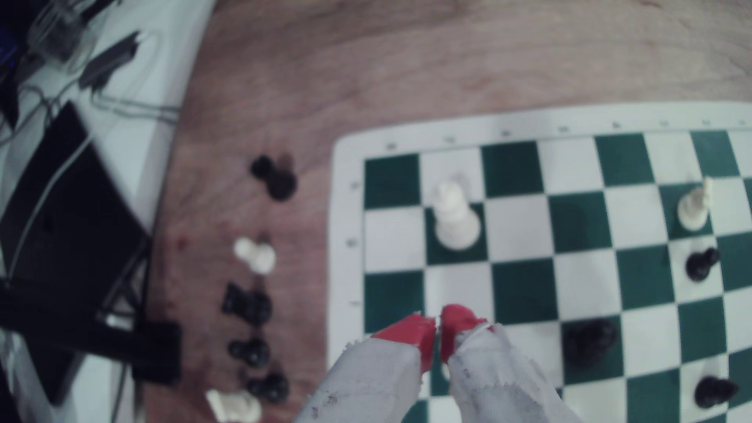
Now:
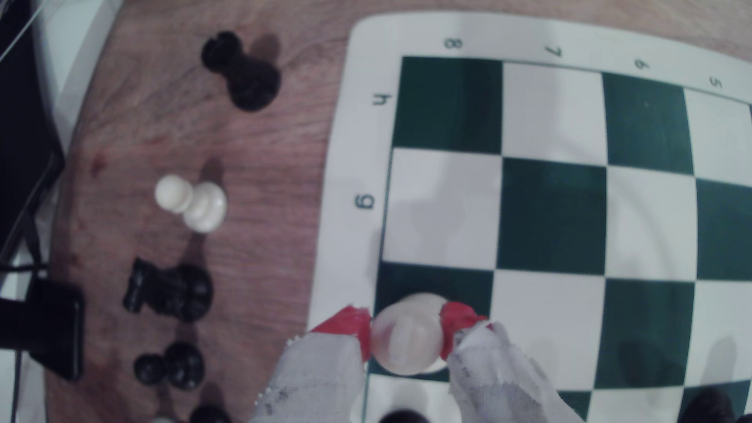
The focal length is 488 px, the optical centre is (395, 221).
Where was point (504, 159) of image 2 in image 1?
[424, 208]
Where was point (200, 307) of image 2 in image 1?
[265, 314]
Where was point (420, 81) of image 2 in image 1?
[376, 172]
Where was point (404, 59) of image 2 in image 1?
[365, 161]
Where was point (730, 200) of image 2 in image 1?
[576, 203]
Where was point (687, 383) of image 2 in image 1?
[562, 319]
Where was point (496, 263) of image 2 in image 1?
[425, 264]
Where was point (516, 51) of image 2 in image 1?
[427, 145]
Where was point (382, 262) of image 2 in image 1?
[365, 273]
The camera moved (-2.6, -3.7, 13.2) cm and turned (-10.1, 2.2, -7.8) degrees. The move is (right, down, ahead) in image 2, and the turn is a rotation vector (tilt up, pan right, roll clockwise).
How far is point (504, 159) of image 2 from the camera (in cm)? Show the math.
Match in image 1: (424, 208)
Lens distortion: small
Without the rotation = (424, 208) rotated by (10.1, -2.2, 7.8) degrees = (413, 124)
Disparity in x = 413 - 504 = -91 px
Pixels from centre = 413 - 395 = 18 px
Depth = (focal length · move right - pixels from centre · move ahead) / disparity = (488 · (-2.6) - 18 · 13.2) / (-91) = (-1268.8 - 237.6) / (-91) = -1506.4 / (-91) = 16.6 cm
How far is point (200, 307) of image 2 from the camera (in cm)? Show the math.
Match in image 1: (265, 314)
Lens distortion: too large to triangulate
Estimated depth ≈ 16.2 cm
